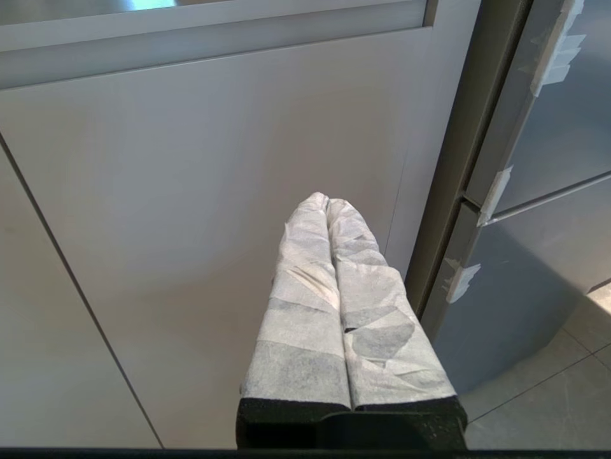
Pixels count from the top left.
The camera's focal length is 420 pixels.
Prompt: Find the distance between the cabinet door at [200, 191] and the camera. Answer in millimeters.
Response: 477 mm

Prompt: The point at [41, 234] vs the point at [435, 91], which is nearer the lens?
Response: the point at [41, 234]

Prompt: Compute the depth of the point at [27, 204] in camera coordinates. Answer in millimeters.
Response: 391 mm

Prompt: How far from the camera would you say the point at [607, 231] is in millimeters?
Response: 952 mm

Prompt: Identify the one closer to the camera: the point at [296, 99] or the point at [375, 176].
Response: the point at [296, 99]

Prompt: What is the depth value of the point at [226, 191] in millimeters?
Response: 495 mm

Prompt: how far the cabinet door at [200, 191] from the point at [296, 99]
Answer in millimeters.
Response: 149 mm

